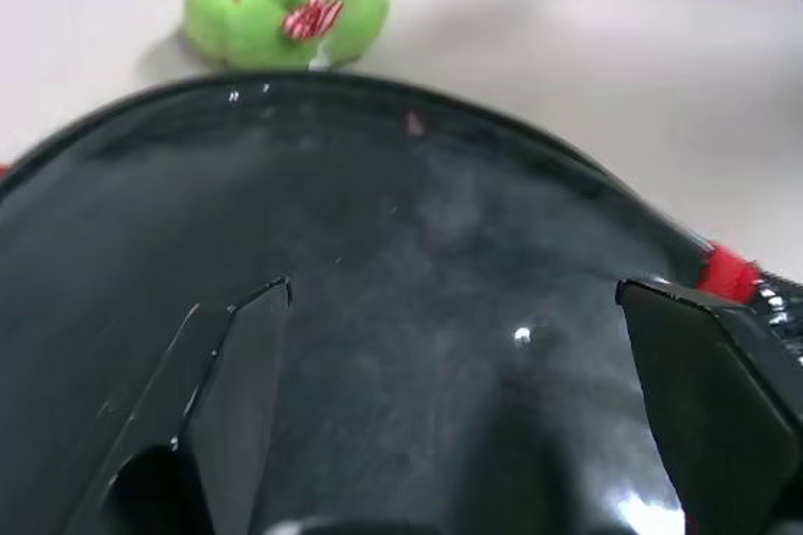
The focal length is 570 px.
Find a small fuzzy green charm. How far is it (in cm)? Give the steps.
Position in the image: (314, 15)
Edges: (184, 8), (388, 8)
Span in the image = 388 - 184 = 204 px
Physical span ~ 7.6 cm
Depth = focal length * physical span / span in the image = 570 * 7.6 / 204 = 21.2 cm
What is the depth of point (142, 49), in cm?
21.5
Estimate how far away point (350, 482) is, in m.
0.107
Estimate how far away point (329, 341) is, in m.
0.124
